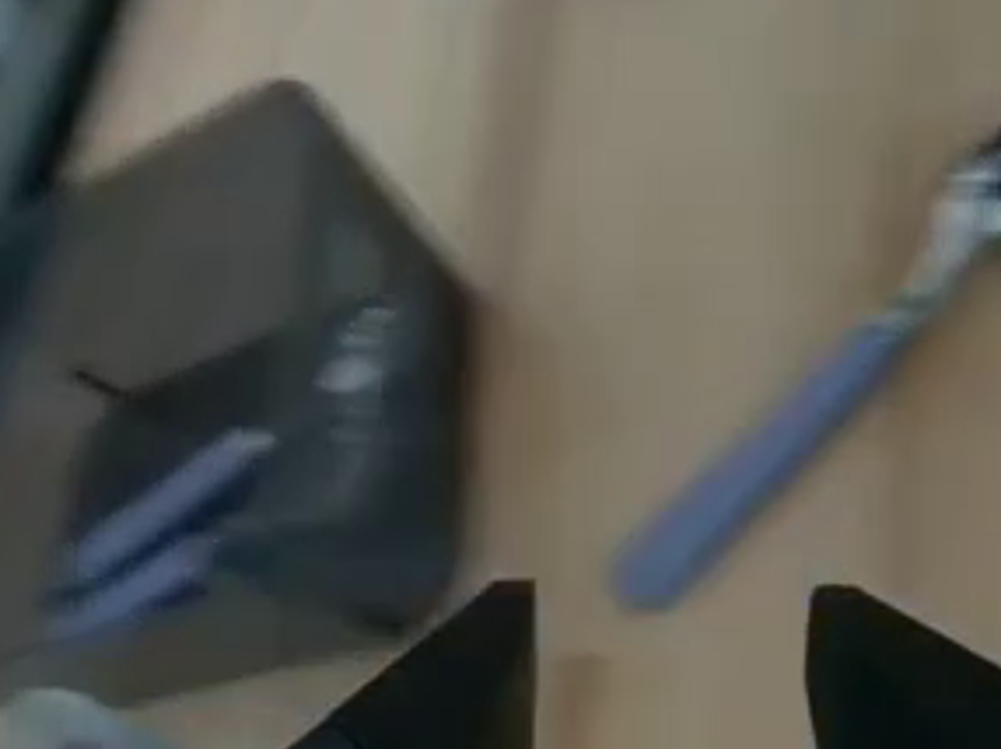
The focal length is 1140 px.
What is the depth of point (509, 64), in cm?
39.4
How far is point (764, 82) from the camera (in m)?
0.329
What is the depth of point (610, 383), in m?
0.311
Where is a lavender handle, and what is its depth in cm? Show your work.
Location: (673, 547)
Endpoints: (623, 599), (896, 327)
Size in the image = √((896 − 623)² + (599 − 327)²) = 385 px
Physical size ≈ 9.1 cm
Depth = focal length × physical size ÷ size in the image = 1140 × 9.1 ÷ 385 = 26.9 cm
